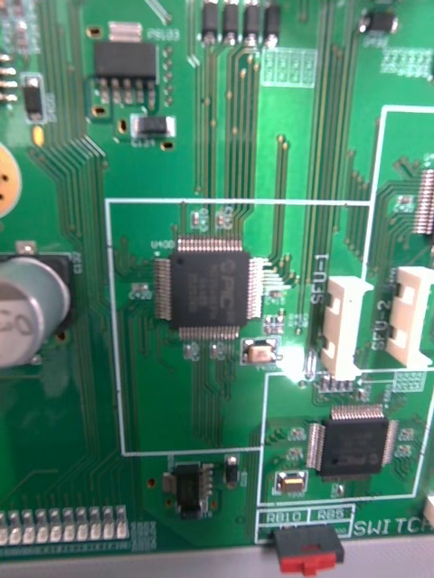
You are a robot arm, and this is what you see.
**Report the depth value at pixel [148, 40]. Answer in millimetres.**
38

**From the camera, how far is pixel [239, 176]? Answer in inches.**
1.7

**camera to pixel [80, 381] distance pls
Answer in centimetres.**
4.8

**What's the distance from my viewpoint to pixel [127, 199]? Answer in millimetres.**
42

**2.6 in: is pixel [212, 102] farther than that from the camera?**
No.

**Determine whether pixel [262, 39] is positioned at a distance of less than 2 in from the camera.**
Yes.

